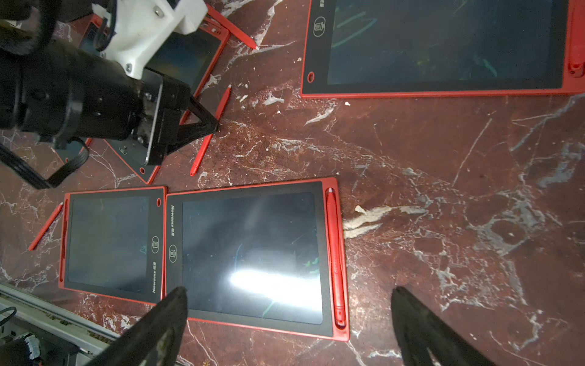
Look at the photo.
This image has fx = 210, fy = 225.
- Question for the scene: gripper goes 4 in ahead in its facing direction — is the red stylus located at <228, 90> still beyond it?
- yes
- how far ahead along the gripper direction is the writing tablet located at <112, 250>
No need to be exact.
- 6 in
- Is the red stylus located at <228, 90> leftwards compared to the claw?
- yes
- Please report the left/right offset of the writing tablet located at <112, 250> from the gripper. No need to be exact.
- 10 in left
